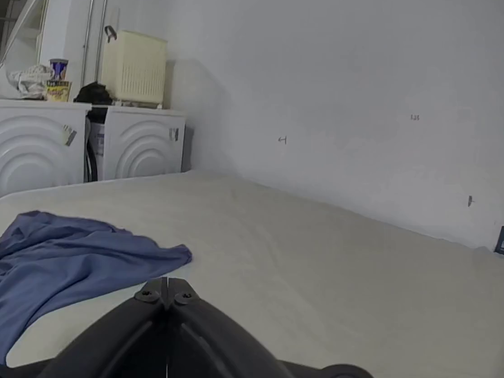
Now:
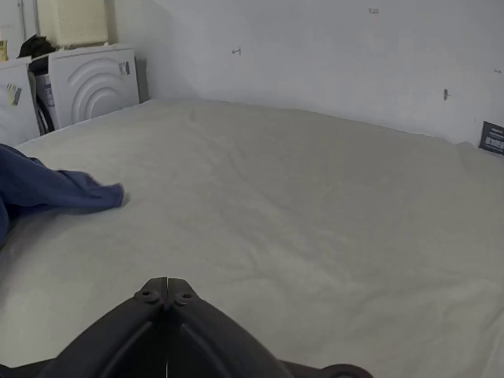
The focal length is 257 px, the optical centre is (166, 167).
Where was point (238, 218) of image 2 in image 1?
[275, 307]
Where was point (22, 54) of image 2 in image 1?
[81, 97]
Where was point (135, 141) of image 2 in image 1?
[180, 212]
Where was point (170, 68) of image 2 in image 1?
[216, 142]
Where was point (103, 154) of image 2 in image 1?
[149, 220]
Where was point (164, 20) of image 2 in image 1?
[218, 95]
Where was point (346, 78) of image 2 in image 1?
[380, 179]
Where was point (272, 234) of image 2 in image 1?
[302, 325]
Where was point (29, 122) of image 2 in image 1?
[76, 165]
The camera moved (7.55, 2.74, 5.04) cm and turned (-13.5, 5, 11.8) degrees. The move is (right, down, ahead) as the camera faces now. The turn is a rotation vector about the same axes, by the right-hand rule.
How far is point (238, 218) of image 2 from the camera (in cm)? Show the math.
Same point in image 1: (275, 307)
Lens distortion: too large to triangulate
Depth ≈ 38.1 cm
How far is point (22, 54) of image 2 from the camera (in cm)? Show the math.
Same point in image 1: (81, 97)
Lens distortion: too large to triangulate
Depth ≈ 121.7 cm
